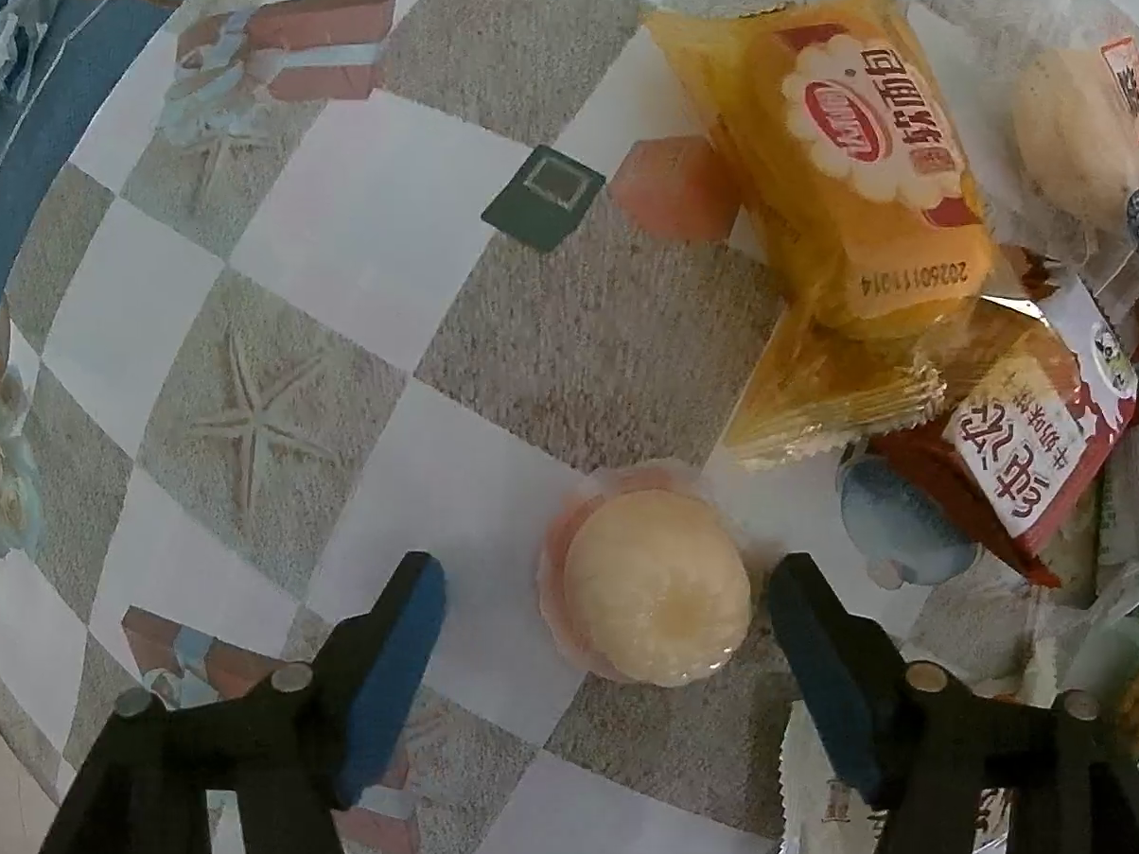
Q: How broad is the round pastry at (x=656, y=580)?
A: For the round pastry at (x=656, y=580), the width is 3.6 cm.
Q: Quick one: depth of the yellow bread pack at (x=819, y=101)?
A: From the viewpoint of this photo, the yellow bread pack at (x=819, y=101) is 9.1 cm away.
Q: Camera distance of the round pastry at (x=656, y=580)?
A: The round pastry at (x=656, y=580) sits 10.7 cm from the camera.
